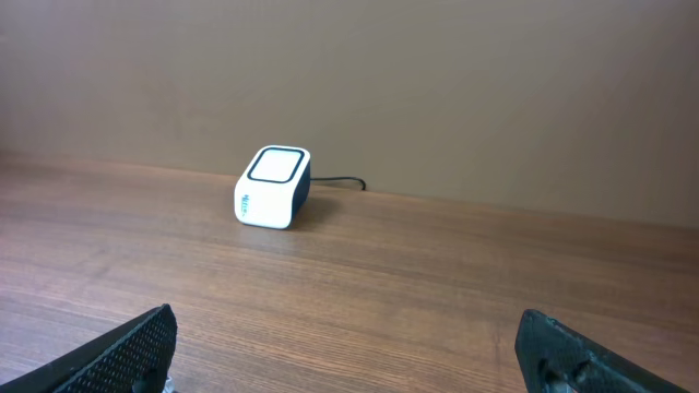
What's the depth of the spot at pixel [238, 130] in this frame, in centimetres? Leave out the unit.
65.5
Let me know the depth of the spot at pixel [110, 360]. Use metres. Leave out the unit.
0.069
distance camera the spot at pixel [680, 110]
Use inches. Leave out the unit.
19.1
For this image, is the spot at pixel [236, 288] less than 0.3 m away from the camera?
No
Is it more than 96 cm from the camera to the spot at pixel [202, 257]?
No
